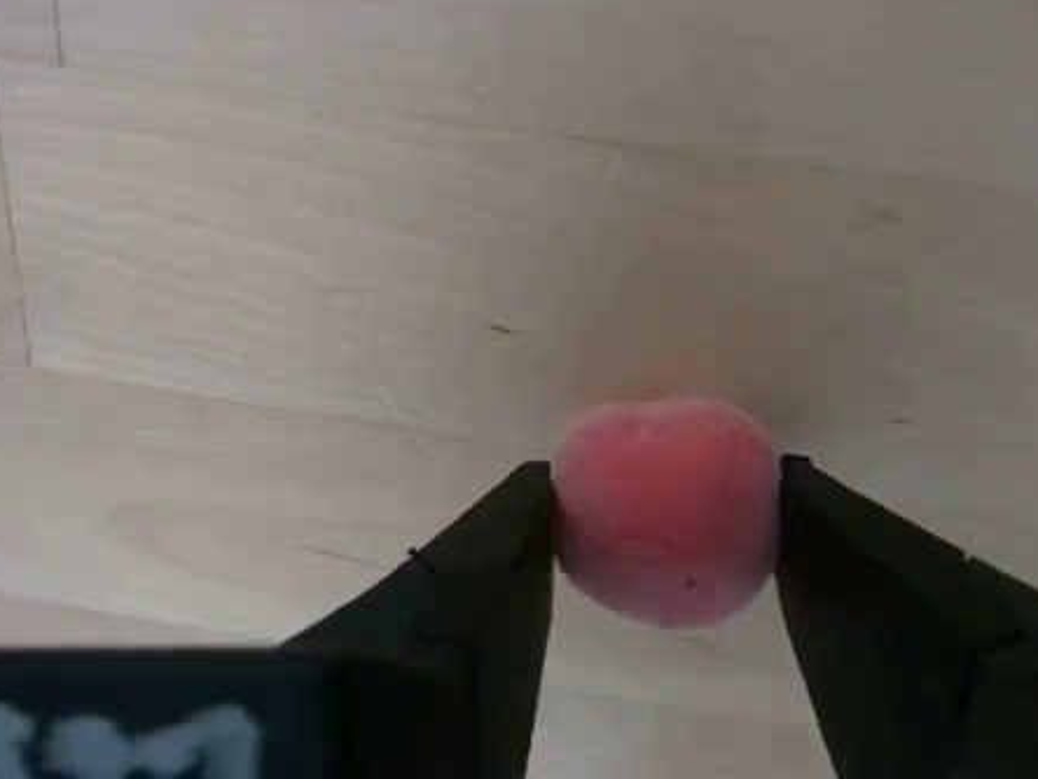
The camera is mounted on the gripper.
What does the pink fuzzy fruit measure across? Report lengths in centimetres. Answer in a sentence.
=> The pink fuzzy fruit is roughly 2.8 centimeters across.
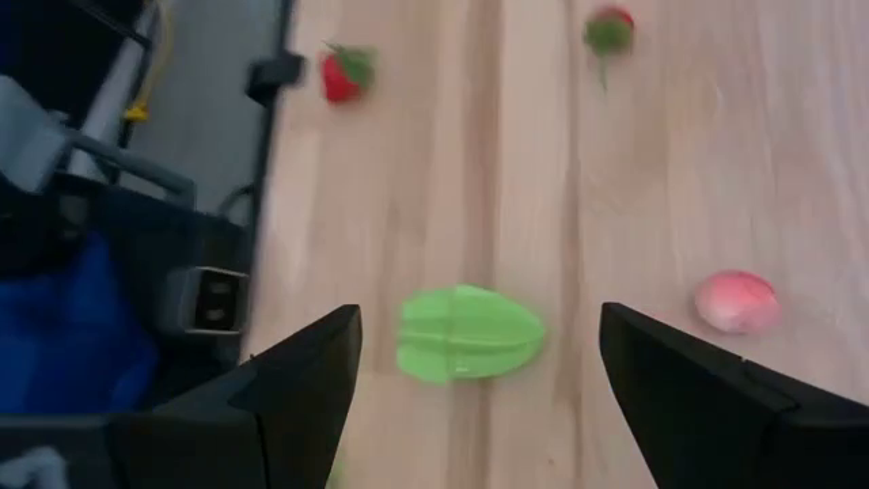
What does the strawberry near x=345, y=63 measure across? Report lengths in centimetres. Answer in a sentence.
=> The strawberry near x=345, y=63 is roughly 3.8 centimeters across.
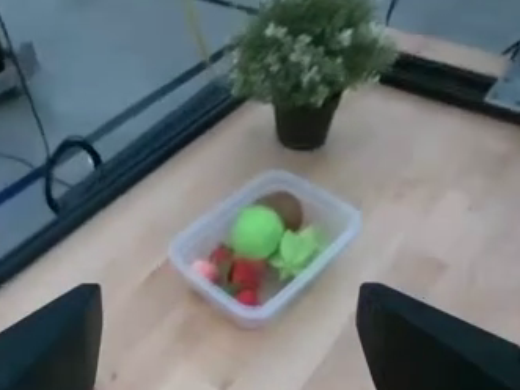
What does the bright green leafy toy vegetable near x=300, y=246 measure across? Report lengths in centimetres. Answer in a sentence.
=> The bright green leafy toy vegetable near x=300, y=246 is roughly 3.5 centimeters across.
